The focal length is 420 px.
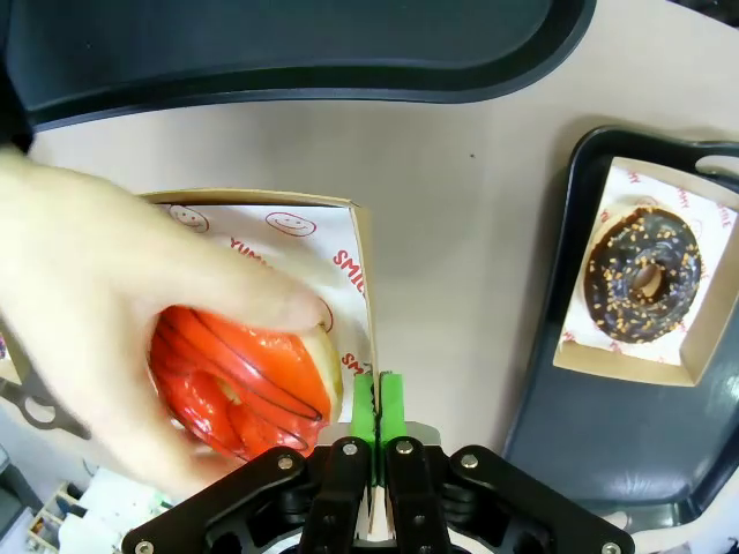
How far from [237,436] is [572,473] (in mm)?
331

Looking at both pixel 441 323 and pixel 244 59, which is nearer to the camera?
pixel 244 59

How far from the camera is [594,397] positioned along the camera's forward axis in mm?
307

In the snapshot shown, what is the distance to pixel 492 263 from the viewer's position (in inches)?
11.15

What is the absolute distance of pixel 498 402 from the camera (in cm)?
33.1

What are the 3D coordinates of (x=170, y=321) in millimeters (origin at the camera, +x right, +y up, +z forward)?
(-78, -13, 151)

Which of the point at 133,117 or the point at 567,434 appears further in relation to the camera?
the point at 567,434

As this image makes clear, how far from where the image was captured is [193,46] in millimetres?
249

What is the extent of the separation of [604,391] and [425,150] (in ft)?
0.79

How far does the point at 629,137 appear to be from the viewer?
0.21m

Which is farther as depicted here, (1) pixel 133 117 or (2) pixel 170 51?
(1) pixel 133 117

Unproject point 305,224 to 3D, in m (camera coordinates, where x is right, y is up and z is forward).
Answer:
(-0.022, 0.021, 0.139)

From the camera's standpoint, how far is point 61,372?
0.12 m

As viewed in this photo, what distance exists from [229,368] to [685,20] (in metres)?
0.34

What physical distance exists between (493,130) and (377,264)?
123mm

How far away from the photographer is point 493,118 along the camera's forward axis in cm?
24.3

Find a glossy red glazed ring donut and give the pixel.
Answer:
(248, 387)

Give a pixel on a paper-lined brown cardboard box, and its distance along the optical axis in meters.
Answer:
(360, 247), 0.140 meters

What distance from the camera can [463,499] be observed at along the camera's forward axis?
0.325ft
